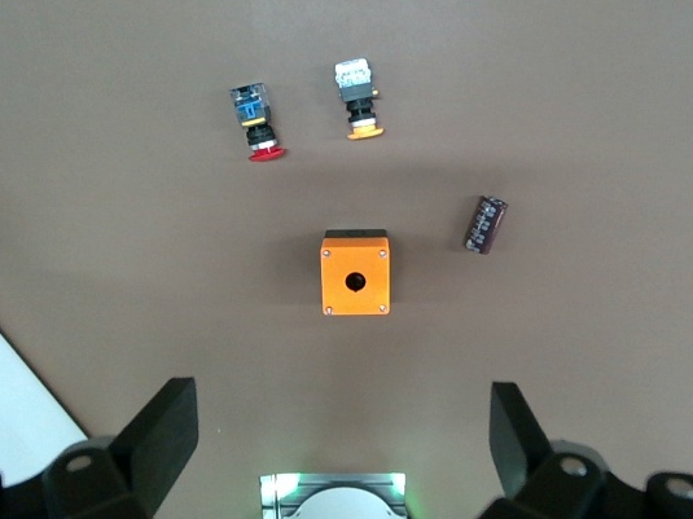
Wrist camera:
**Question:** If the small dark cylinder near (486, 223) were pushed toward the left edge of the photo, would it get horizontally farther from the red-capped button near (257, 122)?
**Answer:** No.

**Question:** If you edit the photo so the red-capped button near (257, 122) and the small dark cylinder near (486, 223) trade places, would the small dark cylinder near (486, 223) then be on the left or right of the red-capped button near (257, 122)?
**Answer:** Left.

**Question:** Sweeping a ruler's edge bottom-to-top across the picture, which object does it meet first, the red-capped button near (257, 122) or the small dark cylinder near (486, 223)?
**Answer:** The small dark cylinder.

